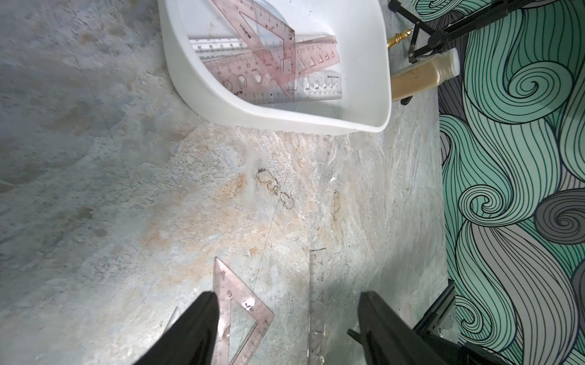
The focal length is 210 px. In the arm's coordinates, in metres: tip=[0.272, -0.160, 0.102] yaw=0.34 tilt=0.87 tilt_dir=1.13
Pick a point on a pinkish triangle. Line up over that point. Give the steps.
Pinkish triangle: at (221, 285)
Where the gripper would land: (213, 262)
Offset right in the image ≈ 0.008 m
Offset up in the image ≈ -0.019 m
Image right, in the arm's axes = (cos(yaw), sin(yaw)) = (cos(0.34), sin(0.34)) = (0.943, 0.333)
Image up, in the arm's axes = (-sin(yaw), cos(yaw)) = (-0.333, 0.943)
Move = offset right × image right + offset up × image up = 0.008 × (0.943, 0.333) + (-0.019) × (-0.333, 0.943) = (0.014, -0.015) m
Goal = tip + move = (0.272, -0.160) + (0.014, -0.015) = (0.286, -0.175) m
Distance to move = √(0.014² + (-0.015)²) = 0.021 m
Lined up already (within 0.02 m)? 0.021 ≥ 0.02, so no
